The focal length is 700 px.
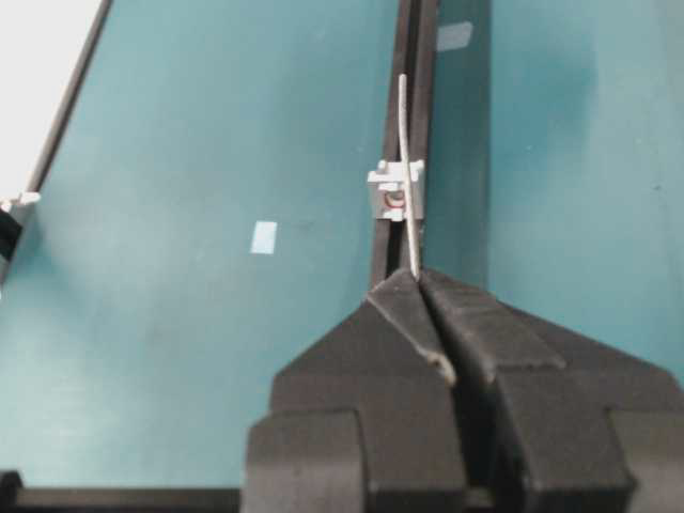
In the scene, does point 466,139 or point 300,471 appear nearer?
point 300,471

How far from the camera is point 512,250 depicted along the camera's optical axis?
31.1cm

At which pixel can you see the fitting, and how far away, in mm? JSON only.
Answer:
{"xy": [394, 192], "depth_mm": 269}

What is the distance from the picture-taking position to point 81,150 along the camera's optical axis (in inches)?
15.17

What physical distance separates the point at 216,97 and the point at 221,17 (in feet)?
0.219

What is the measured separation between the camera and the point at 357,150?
0.355 metres

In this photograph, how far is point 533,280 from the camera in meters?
0.302

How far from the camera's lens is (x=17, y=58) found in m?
0.434

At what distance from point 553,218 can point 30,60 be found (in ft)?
1.079

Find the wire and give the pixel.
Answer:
[405, 160]

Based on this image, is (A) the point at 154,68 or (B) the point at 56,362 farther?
(A) the point at 154,68

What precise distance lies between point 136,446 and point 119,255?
99mm

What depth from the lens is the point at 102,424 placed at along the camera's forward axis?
0.984 ft

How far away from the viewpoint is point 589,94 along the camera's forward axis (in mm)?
350

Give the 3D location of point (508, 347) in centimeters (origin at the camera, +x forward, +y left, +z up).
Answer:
(9.5, -2.3, -1.1)

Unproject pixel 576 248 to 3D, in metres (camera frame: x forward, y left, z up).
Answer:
(0.307, -0.105, 0.008)

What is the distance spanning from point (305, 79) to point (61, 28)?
0.572 feet

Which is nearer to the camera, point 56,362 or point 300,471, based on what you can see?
point 300,471

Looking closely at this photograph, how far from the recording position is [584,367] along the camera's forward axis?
89 mm
